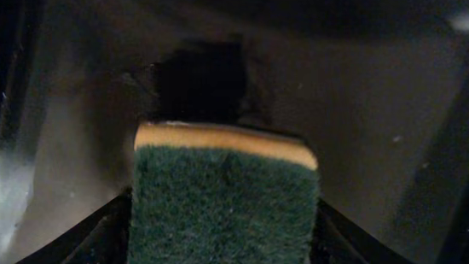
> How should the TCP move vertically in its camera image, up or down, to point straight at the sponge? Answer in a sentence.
It's up.
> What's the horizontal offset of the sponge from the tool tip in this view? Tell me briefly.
Close to 0.3 centimeters right.
